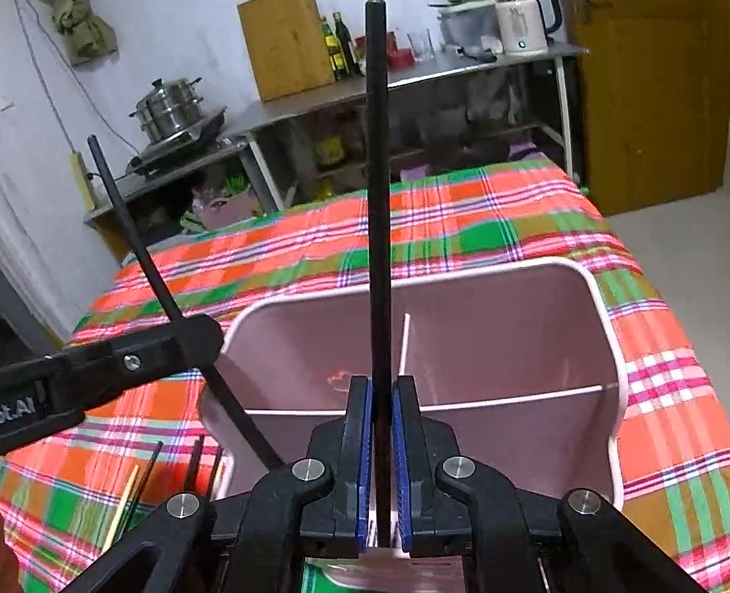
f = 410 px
The estimated depth of point x=595, y=130 from the camera is 46 inches.
The Euclidean distance from the pink divided utensil holder at pixel x=510, y=318 to point x=684, y=444 measures 6 inches.
The pink divided utensil holder at pixel x=510, y=318 sits 6 inches from the camera.
The depth offset of point x=79, y=451 relative to point x=291, y=486 is 10 inches.
The extra depth of point x=617, y=139 over point x=555, y=511 is 44 inches.
Relative to the camera, point x=183, y=412 sits at a depth of 13 inches.
The camera is separated from point x=684, y=444 by 7 inches.
In the real scene, point x=183, y=412 and point x=617, y=139 are separated by 61 inches, point to point.
